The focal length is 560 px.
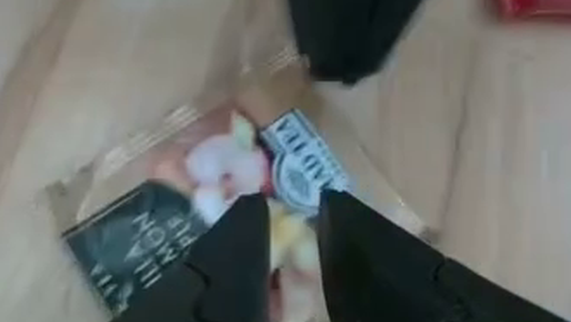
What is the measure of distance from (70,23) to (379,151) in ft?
0.29

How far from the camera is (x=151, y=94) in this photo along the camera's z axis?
0.14 m

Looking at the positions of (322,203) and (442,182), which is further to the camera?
(442,182)

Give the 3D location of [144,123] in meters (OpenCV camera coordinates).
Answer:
(-0.036, -0.010, 0.140)

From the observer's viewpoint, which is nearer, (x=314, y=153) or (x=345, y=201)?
(x=345, y=201)

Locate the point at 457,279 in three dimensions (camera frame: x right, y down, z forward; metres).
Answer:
(0.021, 0.014, 0.072)

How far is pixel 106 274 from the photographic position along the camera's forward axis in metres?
0.13

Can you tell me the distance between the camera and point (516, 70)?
6.80 inches

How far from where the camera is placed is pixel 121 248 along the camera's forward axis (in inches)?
5.19

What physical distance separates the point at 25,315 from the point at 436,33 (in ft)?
0.44

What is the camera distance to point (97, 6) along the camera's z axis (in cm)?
14.3

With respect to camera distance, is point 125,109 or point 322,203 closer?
point 322,203

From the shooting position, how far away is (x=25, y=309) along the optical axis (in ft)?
0.41

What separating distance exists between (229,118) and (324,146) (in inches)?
1.04

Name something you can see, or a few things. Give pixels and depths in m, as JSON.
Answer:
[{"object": "beige sachet", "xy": [205, 203], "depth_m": 0.140}]

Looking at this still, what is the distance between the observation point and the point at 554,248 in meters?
0.16

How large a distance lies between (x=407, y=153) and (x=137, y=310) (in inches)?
4.27

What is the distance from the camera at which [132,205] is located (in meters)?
0.14
